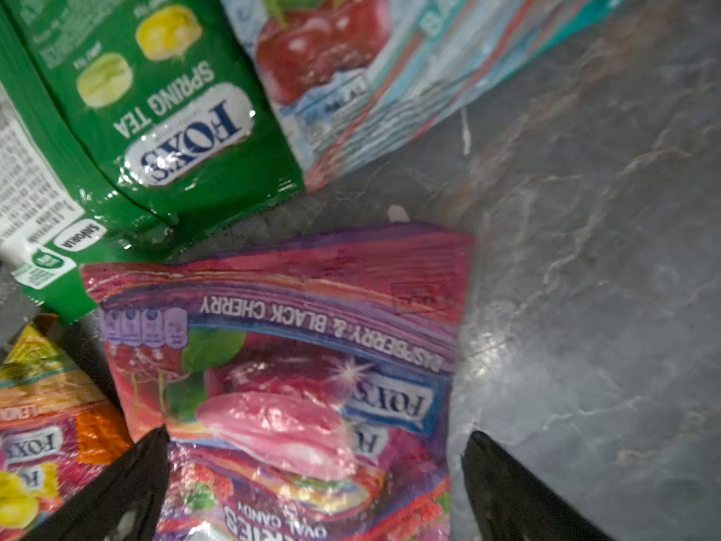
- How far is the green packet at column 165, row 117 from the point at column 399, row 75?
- 7 cm
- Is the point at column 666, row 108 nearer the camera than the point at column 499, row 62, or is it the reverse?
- The point at column 499, row 62
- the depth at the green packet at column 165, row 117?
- 8 cm
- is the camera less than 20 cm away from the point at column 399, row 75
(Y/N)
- Y
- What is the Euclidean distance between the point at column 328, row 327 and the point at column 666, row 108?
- 11 cm
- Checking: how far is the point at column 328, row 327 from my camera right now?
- 9 cm
